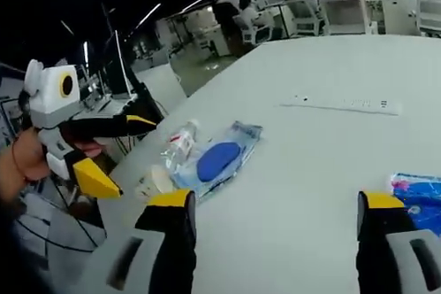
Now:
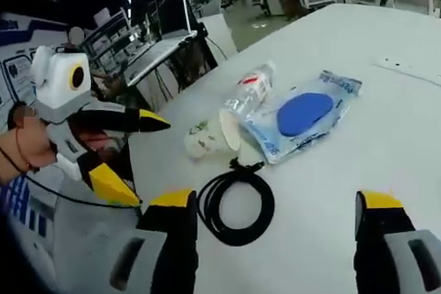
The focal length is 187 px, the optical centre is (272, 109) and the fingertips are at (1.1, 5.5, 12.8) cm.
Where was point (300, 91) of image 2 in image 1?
[215, 142]
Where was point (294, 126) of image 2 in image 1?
[209, 172]
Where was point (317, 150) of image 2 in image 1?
[227, 190]
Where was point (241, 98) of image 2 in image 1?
[169, 155]
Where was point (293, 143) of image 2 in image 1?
[207, 187]
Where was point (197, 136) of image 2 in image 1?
[140, 188]
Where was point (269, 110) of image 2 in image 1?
[192, 161]
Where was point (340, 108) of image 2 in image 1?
[244, 153]
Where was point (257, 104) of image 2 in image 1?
[183, 158]
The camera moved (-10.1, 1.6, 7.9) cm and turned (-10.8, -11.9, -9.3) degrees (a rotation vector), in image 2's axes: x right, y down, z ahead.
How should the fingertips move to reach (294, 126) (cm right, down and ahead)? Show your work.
Same point in image 1: (209, 172)
Lens distortion: too large to triangulate
Estimated depth ≈ 29.9 cm
Right of the camera = (x - centre x) × depth / focal length = (294 - 272) × 29.9 / 187 = 3.5 cm
Down from the camera = (y - centre y) × depth / focal length = (126 - 109) × 29.9 / 187 = 2.7 cm
Offset = (right, down, depth) - fingertips = (3.5, 2.7, 29.9) - (1.1, 5.5, 12.8) = (2.4, -2.8, 17.1) cm
If I closed now, would that point be between the fingertips? no
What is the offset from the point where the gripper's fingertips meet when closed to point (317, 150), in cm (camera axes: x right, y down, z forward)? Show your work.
Same point in image 1: (227, 190)
Lens distortion: too large to triangulate
Estimated depth ≈ 26.2 cm
Right of the camera ≈ 6.6 cm
Down from the camera ≈ 5.9 cm
Offset = (right, down, depth) - fingertips = (6.6, 5.9, 26.2) - (1.1, 5.5, 12.8) = (5.5, 0.4, 13.4) cm
If I closed now, would that point be between the fingertips? no
